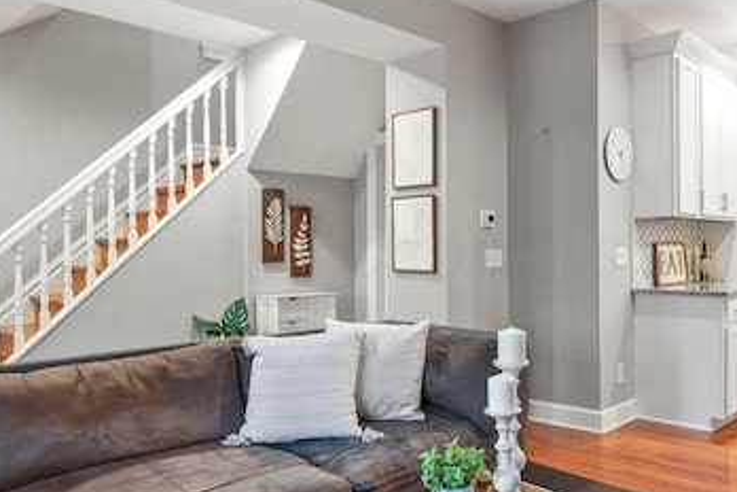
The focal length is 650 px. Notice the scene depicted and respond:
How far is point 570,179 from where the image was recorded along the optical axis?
405cm

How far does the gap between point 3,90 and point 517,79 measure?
3.82 meters

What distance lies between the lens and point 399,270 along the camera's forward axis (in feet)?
14.4

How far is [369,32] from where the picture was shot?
3925mm

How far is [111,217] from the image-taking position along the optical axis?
495 centimetres

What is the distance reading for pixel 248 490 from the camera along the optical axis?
2.09m

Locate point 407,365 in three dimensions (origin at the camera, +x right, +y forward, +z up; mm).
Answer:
(180, 2833, -521)

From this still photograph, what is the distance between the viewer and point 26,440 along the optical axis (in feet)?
7.51

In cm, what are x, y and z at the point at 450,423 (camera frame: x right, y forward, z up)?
(35, 271, -75)

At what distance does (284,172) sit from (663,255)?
329 cm

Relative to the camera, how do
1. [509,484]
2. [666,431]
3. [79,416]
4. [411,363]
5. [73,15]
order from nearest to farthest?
1. [509,484]
2. [79,416]
3. [411,363]
4. [666,431]
5. [73,15]

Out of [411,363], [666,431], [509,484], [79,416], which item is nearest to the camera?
[509,484]

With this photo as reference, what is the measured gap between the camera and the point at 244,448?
251 cm

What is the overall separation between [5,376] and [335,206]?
13.5 feet

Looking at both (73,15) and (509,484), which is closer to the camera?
(509,484)

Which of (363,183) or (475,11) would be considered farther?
(363,183)

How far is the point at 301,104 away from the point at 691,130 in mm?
3012

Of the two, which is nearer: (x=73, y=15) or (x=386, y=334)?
(x=386, y=334)

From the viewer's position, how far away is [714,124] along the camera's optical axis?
4417 mm

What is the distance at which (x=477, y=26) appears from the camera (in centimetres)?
430

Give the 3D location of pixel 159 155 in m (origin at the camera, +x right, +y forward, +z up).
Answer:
(-1.65, 5.71, 0.73)

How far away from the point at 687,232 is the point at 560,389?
1.78 meters

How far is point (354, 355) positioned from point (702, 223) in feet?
11.6
